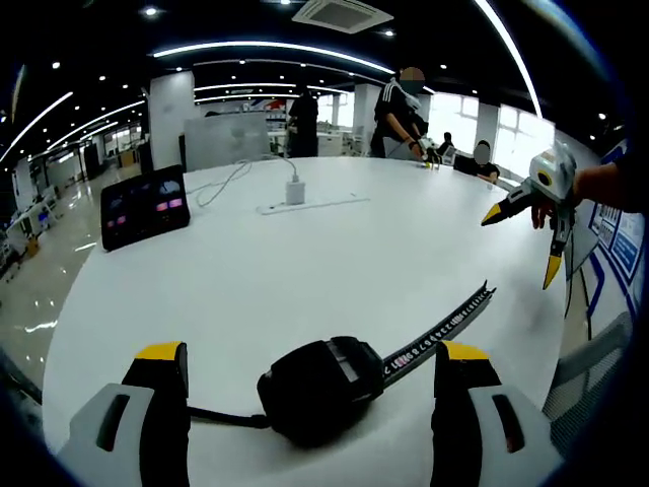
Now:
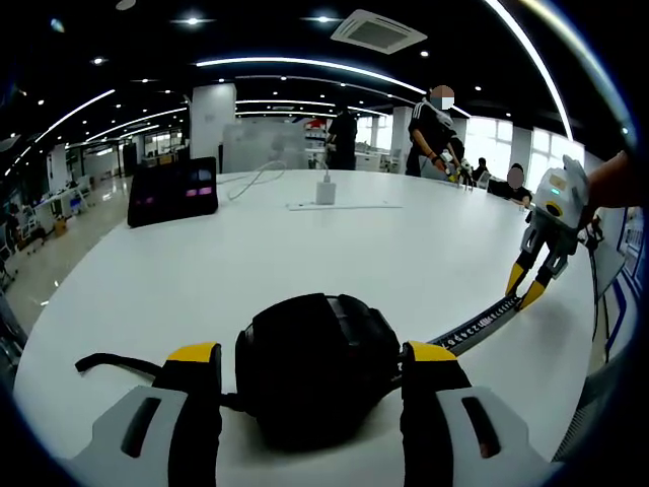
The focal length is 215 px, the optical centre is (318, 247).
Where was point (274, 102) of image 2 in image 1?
[233, 87]
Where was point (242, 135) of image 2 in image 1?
[203, 126]
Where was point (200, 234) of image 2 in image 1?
[179, 253]
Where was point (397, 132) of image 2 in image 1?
[358, 109]
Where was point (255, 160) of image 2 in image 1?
[217, 150]
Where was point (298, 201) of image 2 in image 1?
[268, 203]
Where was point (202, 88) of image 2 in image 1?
[159, 79]
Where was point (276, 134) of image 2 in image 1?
[237, 122]
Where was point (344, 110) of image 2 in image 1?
[304, 91]
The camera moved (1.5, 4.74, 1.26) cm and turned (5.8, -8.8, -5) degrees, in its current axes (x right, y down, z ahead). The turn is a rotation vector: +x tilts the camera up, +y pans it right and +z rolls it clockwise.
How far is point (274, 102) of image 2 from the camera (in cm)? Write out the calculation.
Same point in image 1: (233, 87)
Lens distortion: too large to triangulate
Estimated depth ≈ 514.7 cm
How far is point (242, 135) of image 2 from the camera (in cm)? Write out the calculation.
Same point in image 1: (203, 126)
Lens distortion: too large to triangulate
Estimated depth ≈ 97.6 cm
